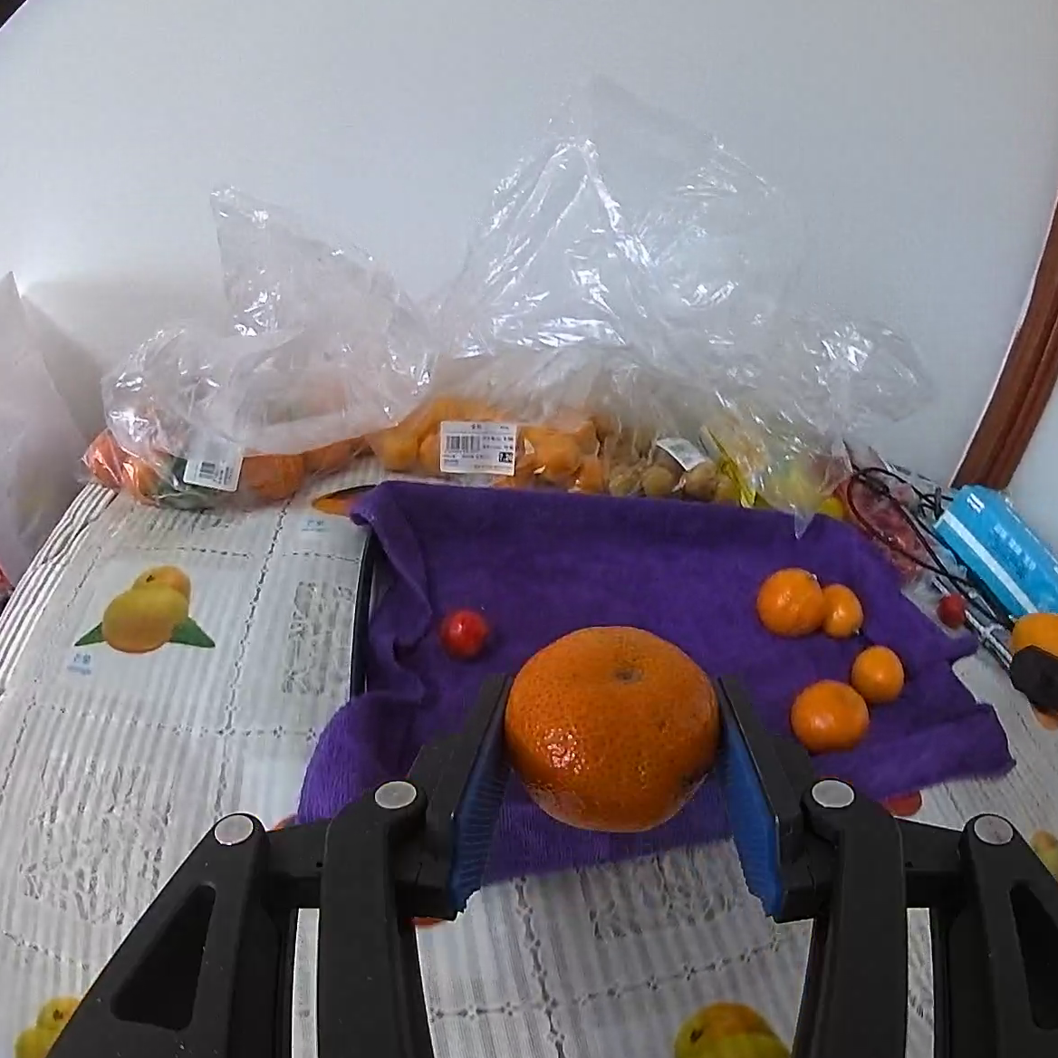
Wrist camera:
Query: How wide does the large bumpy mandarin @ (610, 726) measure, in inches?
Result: ~1.6 in
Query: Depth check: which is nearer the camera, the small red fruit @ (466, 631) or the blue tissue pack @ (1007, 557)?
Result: The small red fruit
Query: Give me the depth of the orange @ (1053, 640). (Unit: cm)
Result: ~16.8 cm
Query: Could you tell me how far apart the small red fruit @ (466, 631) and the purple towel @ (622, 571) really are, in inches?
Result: ~4.9 in
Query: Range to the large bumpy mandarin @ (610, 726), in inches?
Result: ~3.7 in
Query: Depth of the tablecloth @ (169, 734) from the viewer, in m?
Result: ~0.176 m
